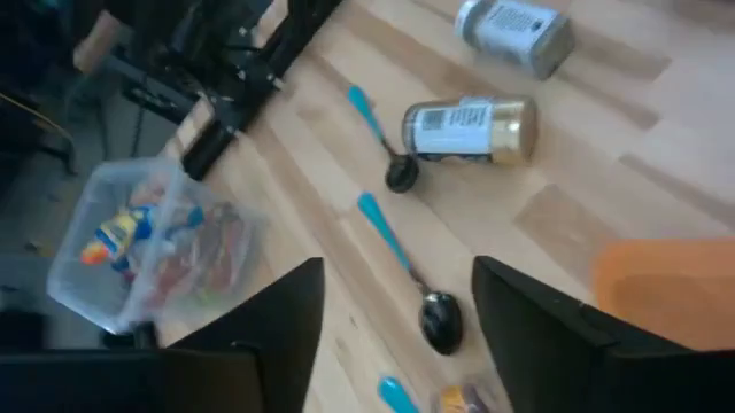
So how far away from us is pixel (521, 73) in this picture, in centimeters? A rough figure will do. 36 centimeters
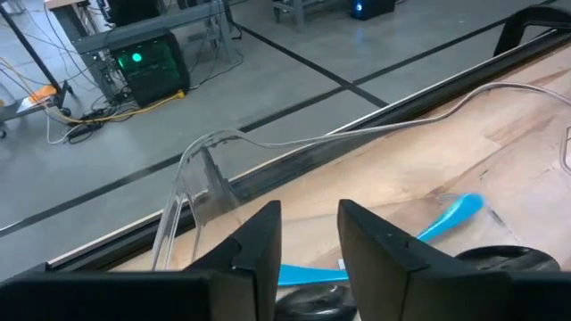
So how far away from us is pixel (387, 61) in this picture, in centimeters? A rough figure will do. 251 centimeters
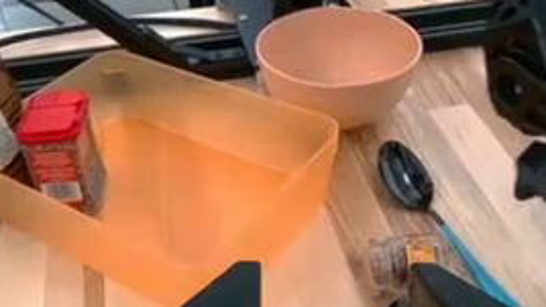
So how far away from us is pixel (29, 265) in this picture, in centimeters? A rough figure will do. 50 centimeters
